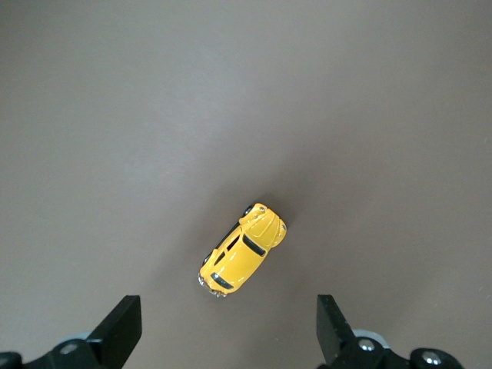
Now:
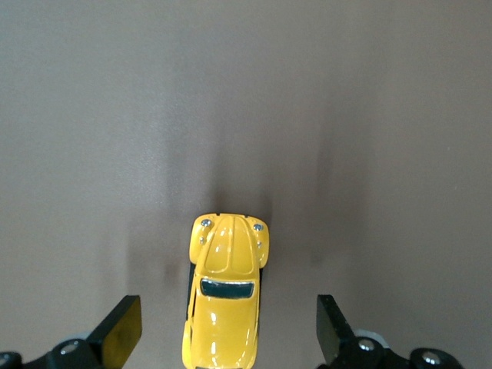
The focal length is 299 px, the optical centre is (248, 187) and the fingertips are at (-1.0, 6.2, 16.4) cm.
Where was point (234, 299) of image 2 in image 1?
[254, 253]
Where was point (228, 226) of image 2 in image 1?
[271, 218]
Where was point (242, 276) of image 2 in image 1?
[263, 245]
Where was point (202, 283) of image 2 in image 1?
[244, 235]
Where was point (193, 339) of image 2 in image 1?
[221, 260]
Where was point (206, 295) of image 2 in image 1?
[243, 242]
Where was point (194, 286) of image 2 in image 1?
[236, 234]
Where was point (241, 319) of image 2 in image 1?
[250, 263]
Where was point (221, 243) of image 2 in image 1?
[263, 223]
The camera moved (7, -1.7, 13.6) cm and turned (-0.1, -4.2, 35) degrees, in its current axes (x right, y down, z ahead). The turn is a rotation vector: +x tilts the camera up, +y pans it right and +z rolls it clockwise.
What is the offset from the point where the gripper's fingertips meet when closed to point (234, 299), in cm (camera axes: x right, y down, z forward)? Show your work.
Match in image 1: (254, 253)
Lens distortion: small
With the camera's turn undone = (254, 253) rotated by (0.1, 4.2, -35) degrees = (312, 231)
Parallax in x = 312 − 234 = 78 px
Pixels from centre = 312 − 248 = 64 px
Depth = (focal length × move right − pixels from centre × move ahead) ÷ parallax = (299 × 7 − 64 × 13.6) ÷ 78 = (2093 − 870.4) ÷ 78 = 1222.6 ÷ 78 = 15.7 cm
Right of the camera = (x − centre x) × depth ÷ focal length = (234 − 248) × 15.7 ÷ 299 = -0.7 cm
Down from the camera = (y − centre y) × depth ÷ focal length = (299 − 187) × 15.7 ÷ 299 = 5.9 cm
Offset = (right, down, depth) − fingertips = (-0.7, 5.9, 15.7) − (-1.0, 6.2, 16.4) = (0.3, -0.3, -0.7) cm
Is that point where the fingertips would close? yes
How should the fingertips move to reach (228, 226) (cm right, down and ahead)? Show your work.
Match in image 1: (271, 218)
Lens distortion: small
With the camera's turn undone = (271, 218) rotated by (0.1, 4.2, -35) degrees = (306, 192)
Parallax in x = 306 − 228 = 78 px
Pixels from centre = 306 − 248 = 58 px
Depth = (focal length × move right − pixels from centre × move ahead) ÷ parallax = (299 × 7 − 58 × 13.6) ÷ 78 = (2093 − 788.8) ÷ 78 = 1304.2 ÷ 78 = 16.7 cm
Right of the camera = (x − centre x) × depth ÷ focal length = (228 − 248) × 16.7 ÷ 299 = -1.1 cm
Down from the camera = (y − centre y) × depth ÷ focal length = (226 − 187) × 16.7 ÷ 299 = 2.2 cm
Offset = (right, down, depth) − fingertips = (-1.1, 2.2, 16.7) − (-1.0, 6.2, 16.4) = (-0.1, -4.0, 0.3) cm
Is that point where the fingertips would close? no
